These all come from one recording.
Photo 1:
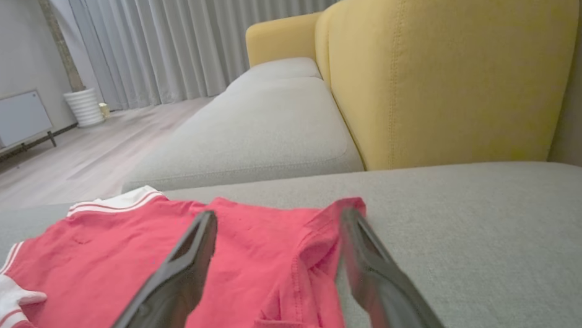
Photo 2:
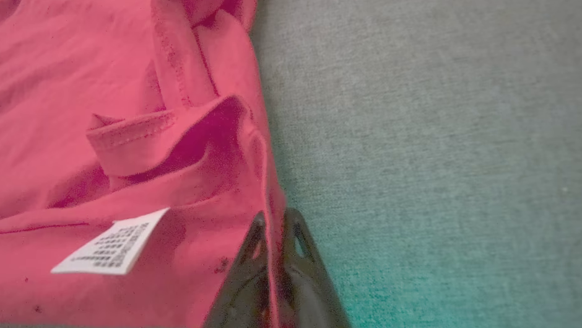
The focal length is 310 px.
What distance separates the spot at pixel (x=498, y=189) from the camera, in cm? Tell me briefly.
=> 11.2 cm from the camera.
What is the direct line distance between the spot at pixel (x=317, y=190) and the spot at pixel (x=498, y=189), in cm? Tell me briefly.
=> Around 6.5 cm.
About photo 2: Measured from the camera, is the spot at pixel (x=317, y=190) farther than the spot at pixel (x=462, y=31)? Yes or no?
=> no
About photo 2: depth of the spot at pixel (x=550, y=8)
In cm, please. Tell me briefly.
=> Roughly 14.5 cm from the viewpoint.
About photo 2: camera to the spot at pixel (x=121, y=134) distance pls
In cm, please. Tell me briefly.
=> I'd say 11.0 cm.
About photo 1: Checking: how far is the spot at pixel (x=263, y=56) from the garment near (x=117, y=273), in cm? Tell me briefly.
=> That's roughly 281.1 cm.
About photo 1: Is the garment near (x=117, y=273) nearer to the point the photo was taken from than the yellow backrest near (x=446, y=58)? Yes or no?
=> yes
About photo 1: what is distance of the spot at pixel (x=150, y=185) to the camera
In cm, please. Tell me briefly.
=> Roughly 66.6 cm from the viewpoint.
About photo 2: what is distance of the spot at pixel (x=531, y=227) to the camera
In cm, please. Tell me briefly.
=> Its depth is about 10.5 cm.
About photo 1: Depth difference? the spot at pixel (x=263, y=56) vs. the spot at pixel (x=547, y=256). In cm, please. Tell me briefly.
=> My estimate is 262.3 cm.
